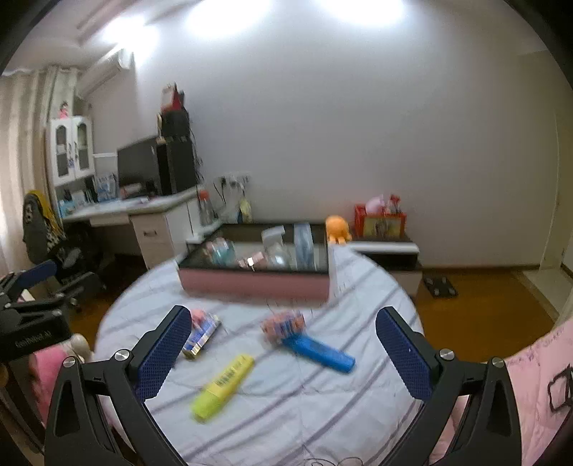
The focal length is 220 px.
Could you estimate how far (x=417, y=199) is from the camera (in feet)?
4.48

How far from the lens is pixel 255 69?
1159 mm

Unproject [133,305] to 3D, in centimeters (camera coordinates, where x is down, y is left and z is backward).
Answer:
(11.3, 28.2, -34.1)

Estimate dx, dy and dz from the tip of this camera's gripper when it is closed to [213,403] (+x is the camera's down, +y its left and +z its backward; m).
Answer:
(0.130, 0.073, -0.053)

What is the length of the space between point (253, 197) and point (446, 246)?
161.1 centimetres

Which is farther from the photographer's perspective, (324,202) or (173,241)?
(324,202)

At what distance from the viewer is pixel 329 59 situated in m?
1.06

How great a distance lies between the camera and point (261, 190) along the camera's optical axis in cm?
152.6

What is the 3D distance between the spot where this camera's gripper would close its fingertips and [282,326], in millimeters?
151

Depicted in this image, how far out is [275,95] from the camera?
123.1 centimetres

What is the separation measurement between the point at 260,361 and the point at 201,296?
0.18m

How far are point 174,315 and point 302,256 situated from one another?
12.17 inches

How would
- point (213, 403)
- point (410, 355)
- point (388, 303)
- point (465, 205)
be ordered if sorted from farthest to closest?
1. point (465, 205)
2. point (388, 303)
3. point (213, 403)
4. point (410, 355)

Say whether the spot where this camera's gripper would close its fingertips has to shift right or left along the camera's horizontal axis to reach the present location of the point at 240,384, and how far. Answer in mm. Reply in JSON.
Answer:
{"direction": "left", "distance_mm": 49}

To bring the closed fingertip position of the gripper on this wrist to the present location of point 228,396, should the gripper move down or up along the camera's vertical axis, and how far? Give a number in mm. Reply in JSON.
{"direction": "down", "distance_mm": 130}

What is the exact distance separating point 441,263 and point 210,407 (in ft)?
6.47

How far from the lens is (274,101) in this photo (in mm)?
1247

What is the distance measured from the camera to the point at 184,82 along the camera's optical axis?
1237 millimetres

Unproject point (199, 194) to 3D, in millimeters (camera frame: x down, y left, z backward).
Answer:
(-362, 580, -1461)

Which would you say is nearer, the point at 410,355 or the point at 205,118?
the point at 410,355

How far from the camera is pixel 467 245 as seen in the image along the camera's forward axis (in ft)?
4.64

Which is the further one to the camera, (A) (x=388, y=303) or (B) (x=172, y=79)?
(B) (x=172, y=79)

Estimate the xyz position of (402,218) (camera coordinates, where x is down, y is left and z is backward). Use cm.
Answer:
(-17.2, -75.9, -123.9)

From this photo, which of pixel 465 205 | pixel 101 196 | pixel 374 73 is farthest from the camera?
pixel 101 196

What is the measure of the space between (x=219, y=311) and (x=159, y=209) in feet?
3.31

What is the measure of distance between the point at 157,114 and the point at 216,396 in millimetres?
1959

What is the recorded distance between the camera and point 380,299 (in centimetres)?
33.9
